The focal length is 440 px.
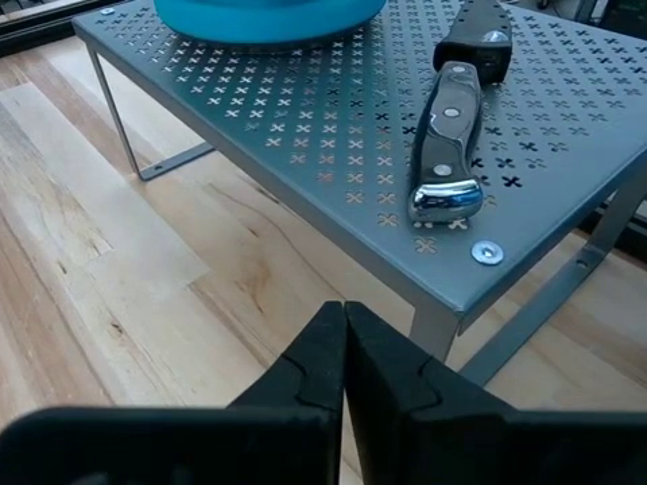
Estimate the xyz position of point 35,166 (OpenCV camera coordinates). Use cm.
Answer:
(-27.6, -7.3, 40.2)

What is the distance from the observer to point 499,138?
0.592ft

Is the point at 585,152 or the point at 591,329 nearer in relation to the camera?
the point at 585,152

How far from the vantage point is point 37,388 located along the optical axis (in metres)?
0.249

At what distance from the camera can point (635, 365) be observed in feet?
0.855

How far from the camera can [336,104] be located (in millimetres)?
203

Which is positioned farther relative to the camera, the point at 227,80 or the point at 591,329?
the point at 591,329

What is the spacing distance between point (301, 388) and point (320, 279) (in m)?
0.244

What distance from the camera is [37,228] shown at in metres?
0.343

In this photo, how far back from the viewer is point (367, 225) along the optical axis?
148 mm

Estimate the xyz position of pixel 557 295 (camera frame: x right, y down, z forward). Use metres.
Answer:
(0.154, 0.035, 0.292)

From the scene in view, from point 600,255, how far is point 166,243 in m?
0.315

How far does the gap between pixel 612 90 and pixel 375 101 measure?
0.108m

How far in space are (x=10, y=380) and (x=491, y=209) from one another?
0.928 ft

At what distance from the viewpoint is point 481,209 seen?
15.1 cm

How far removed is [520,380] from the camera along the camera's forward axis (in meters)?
0.254

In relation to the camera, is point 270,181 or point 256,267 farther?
point 256,267

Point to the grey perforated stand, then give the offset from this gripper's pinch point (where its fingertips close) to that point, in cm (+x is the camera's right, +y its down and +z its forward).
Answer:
[572,121], offset (9.9, -7.0, 7.7)
